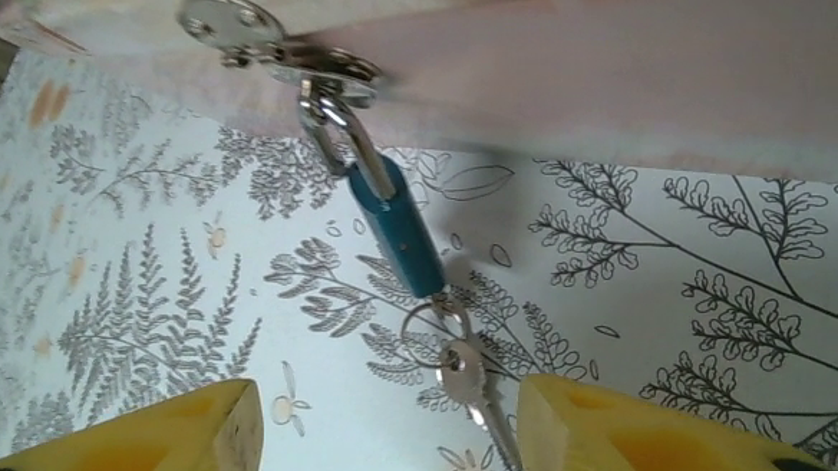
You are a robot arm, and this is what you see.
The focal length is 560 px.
The correct sideways move for the gripper to avoid the metal hasp seen at (x=271, y=46) is to the right.
With respect to the silver key seen at (x=478, y=402), the metal hasp seen at (x=271, y=46) is positioned to the left in the frame.
Vertical direction in the photo, the silver key seen at (x=478, y=402) to the padlock seen at (x=386, y=224): up.
To get to the spot where the metal hasp seen at (x=271, y=46) is, the padlock seen at (x=386, y=224) should go, by the camera's axes, 0.019 m to the left, 0.030 m up and 0.021 m back.
